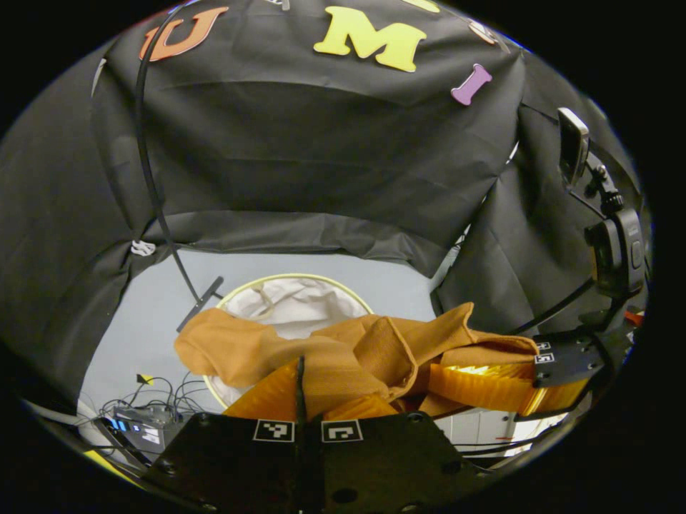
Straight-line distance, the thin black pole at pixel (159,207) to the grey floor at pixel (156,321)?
28.6 inches
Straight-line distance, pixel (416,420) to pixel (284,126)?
31.0 inches
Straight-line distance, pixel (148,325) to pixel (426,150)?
57.5 inches
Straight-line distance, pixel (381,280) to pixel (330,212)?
19.1 inches
